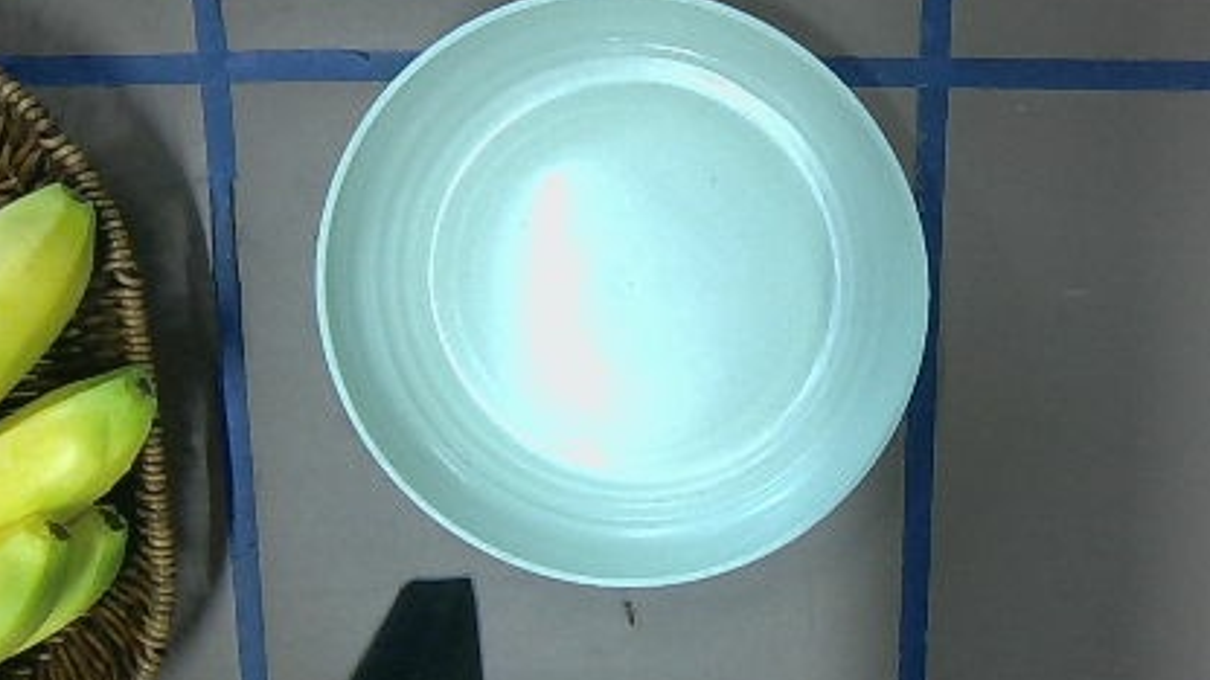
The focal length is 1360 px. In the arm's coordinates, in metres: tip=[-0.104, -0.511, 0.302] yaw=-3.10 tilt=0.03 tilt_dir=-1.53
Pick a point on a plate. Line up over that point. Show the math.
Plate: at (620, 283)
Where the gripper would land: (843, 242)
Offset right in the picture ≈ -0.075 m
Offset up in the picture ≈ -0.014 m
Picture right, in the arm's axes = (cos(yaw), sin(yaw)) = (cos(-3.10), sin(-3.10)) = (-0.999, -0.042)
Picture up, in the arm's axes = (-sin(yaw), cos(yaw)) = (0.042, -0.999)
Move = offset right × picture right + offset up × picture up = -0.075 × (-0.999, -0.042) + (-0.014) × (0.042, -0.999) = (0.074, 0.017) m
Target = tip + move = (-0.104, -0.511) + (0.074, 0.017) = (-0.030, -0.494) m
Distance to move = √(0.074² + 0.017²) = 0.076 m
Lined up before moving (within 0.02 m)? 0.076 ≥ 0.02, so no
